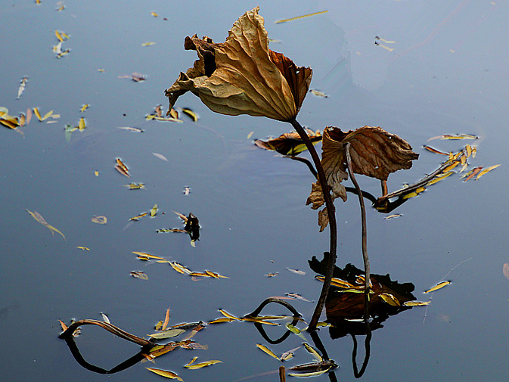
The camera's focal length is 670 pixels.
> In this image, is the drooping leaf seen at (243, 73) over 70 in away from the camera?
no
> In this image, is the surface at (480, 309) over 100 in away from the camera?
no
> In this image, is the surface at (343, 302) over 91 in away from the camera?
no
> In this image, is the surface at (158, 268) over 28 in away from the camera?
yes
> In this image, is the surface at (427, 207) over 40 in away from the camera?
yes
